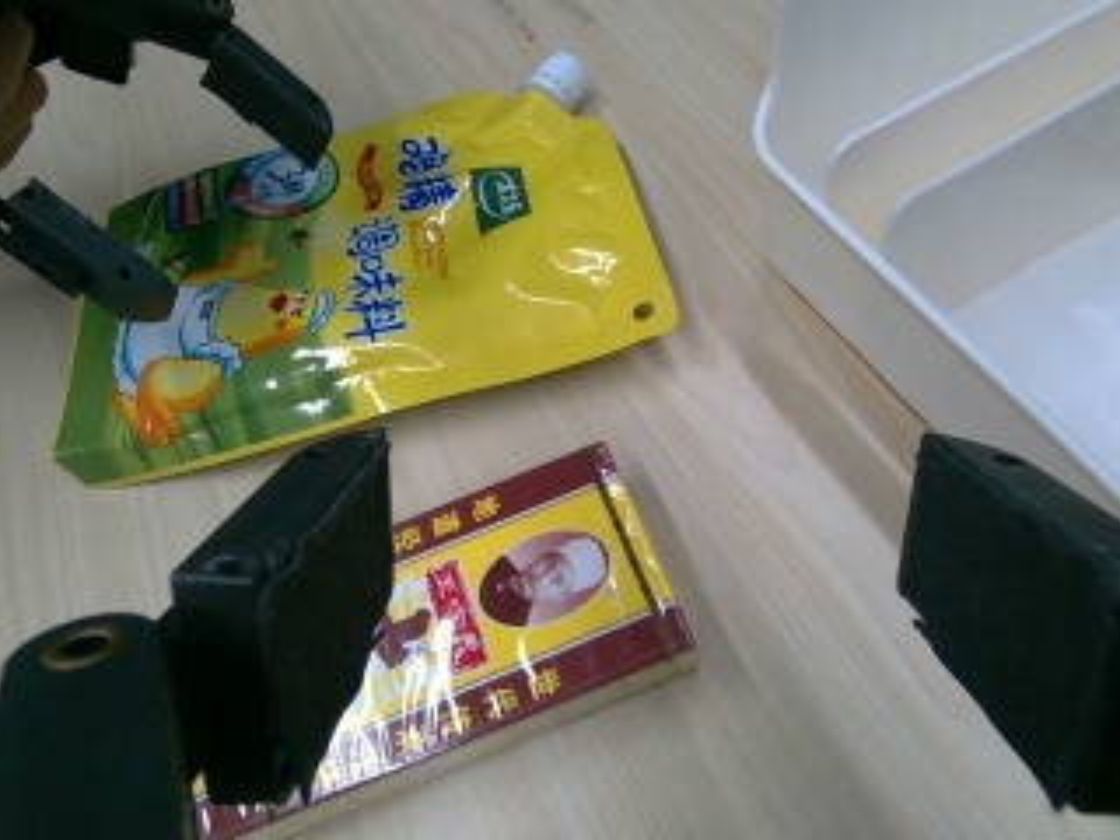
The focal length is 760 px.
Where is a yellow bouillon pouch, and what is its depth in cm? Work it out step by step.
Position in the image: (411, 271)
Endpoints: (76, 357), (634, 196)
Size in the image = √((634 − 76)² + (357 − 196)²) = 581 px
Real size ≈ 19.9 cm
Distance = focal length × real size ÷ size in the image = 760 × 19.9 ÷ 581 = 26.0 cm
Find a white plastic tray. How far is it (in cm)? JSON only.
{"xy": [936, 208], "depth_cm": 18.0}
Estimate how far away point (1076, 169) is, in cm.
20.0
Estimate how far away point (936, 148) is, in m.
0.20
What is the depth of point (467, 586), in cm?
18.8
